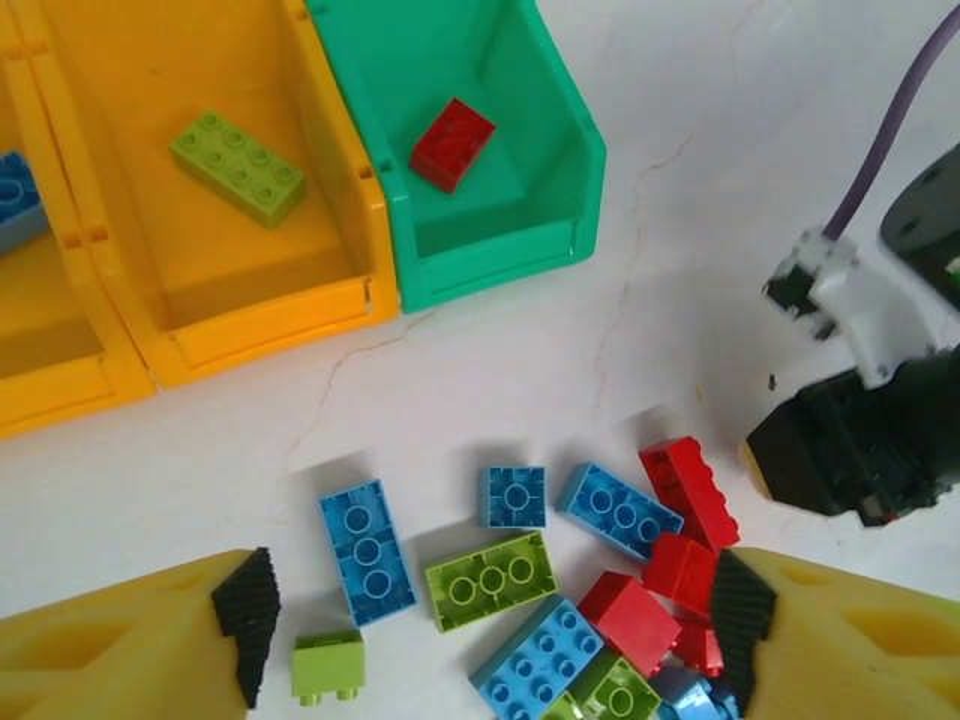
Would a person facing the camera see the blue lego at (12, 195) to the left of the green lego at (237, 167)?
No
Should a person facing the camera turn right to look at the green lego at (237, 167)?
Yes
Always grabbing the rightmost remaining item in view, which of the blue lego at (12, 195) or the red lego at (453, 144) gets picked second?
The blue lego
